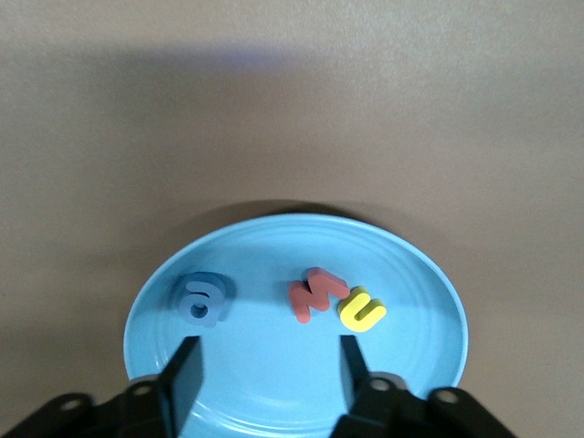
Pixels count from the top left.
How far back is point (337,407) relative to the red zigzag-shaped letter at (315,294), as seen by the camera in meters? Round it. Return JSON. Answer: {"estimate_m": 0.05}
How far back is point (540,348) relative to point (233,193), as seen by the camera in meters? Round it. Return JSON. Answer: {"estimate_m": 0.05}
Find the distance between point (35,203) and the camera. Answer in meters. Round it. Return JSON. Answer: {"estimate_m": 0.19}
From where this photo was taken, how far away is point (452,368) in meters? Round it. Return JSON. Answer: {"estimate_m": 0.21}
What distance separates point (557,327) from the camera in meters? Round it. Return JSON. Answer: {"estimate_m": 0.22}
